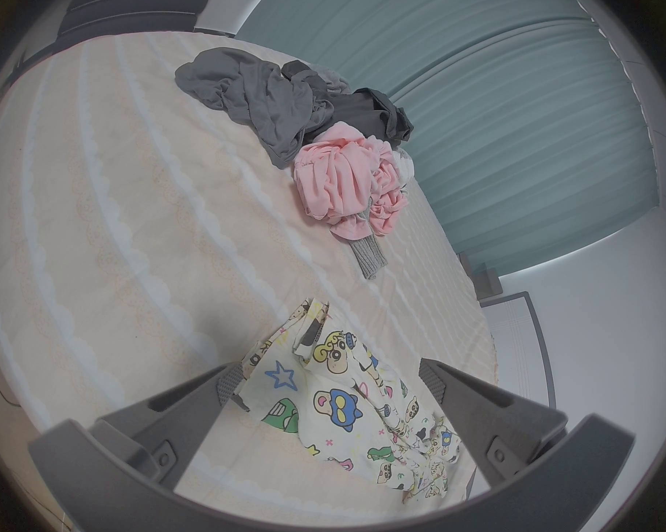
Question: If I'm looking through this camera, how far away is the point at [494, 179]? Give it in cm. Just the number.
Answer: 103.9

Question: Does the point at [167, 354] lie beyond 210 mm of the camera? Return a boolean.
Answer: false

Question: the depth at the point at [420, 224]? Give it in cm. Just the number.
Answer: 71.3

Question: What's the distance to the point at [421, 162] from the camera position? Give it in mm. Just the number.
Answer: 1215

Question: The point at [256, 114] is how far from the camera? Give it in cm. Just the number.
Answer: 22.2

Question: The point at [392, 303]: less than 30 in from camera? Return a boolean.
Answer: true

